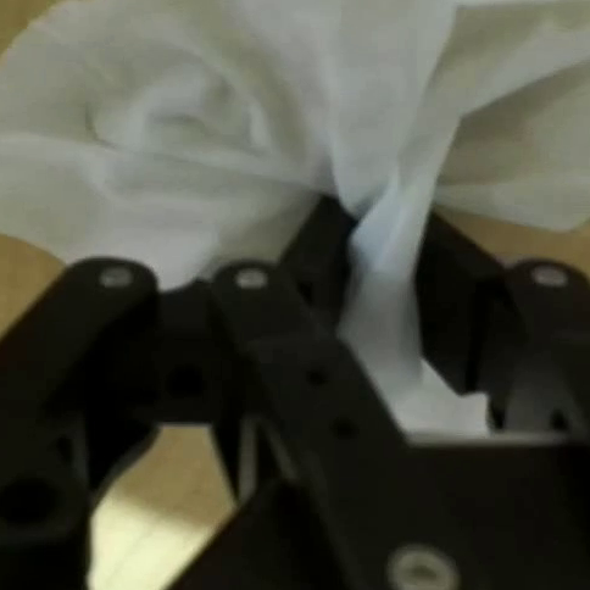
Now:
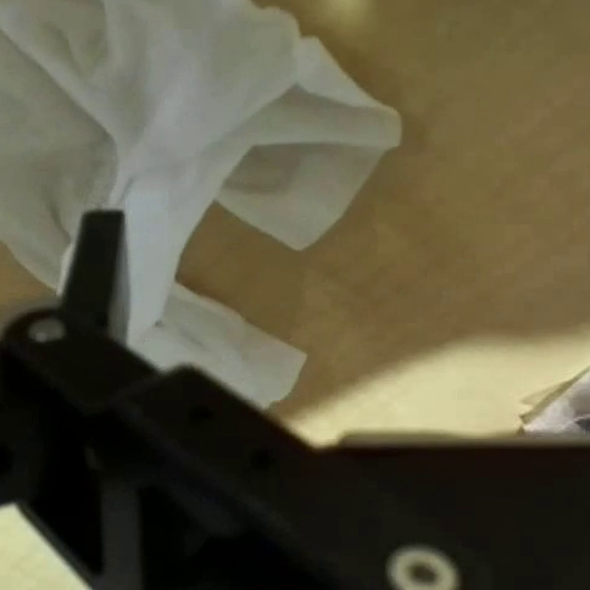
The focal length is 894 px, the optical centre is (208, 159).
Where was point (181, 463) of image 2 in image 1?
on the gripper
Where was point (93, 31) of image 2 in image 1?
moved
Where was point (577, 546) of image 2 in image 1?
on the gripper
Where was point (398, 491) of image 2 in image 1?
on the gripper
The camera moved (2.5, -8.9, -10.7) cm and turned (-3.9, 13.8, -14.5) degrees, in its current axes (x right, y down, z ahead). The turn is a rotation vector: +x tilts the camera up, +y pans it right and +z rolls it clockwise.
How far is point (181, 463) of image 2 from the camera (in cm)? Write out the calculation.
Same point in image 1: it moves with the camera, so can't triangulate
Estimated depth ≈ 8.5 cm
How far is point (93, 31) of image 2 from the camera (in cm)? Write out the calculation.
Same point in image 1: it moved, so can't triangulate
Estimated depth ≈ 18.7 cm
